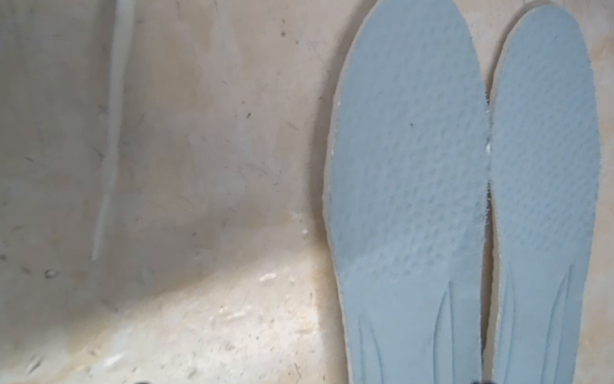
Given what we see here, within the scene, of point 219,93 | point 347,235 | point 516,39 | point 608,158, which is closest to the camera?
point 219,93

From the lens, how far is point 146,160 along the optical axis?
0.414 ft

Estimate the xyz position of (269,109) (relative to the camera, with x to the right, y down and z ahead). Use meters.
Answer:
(-0.013, -0.028, 0.141)

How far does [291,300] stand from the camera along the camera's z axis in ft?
0.504

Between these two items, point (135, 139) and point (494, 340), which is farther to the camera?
point (494, 340)

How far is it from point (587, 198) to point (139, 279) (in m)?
0.218

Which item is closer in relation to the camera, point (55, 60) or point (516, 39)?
point (55, 60)

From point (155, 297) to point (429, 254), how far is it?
0.113 m

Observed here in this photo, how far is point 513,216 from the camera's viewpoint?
0.626ft

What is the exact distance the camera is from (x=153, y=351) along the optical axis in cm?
13.5

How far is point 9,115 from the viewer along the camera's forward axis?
110 millimetres

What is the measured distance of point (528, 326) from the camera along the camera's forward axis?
20.0 cm

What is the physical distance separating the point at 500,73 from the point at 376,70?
6.6 centimetres

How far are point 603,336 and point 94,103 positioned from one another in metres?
0.287

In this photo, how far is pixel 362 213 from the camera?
16.2 cm

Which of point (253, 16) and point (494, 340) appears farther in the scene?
point (494, 340)

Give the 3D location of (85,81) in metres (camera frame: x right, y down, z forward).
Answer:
(-0.066, -0.031, 0.116)

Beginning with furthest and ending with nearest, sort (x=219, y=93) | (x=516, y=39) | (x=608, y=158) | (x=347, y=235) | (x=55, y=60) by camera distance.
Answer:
1. (x=608, y=158)
2. (x=516, y=39)
3. (x=347, y=235)
4. (x=219, y=93)
5. (x=55, y=60)

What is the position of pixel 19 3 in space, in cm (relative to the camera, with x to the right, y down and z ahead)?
(-8.1, -4.9, 10.7)

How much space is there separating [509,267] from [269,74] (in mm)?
140

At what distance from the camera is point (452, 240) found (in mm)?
181

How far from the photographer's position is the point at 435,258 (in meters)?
0.179

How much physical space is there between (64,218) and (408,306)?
135 millimetres
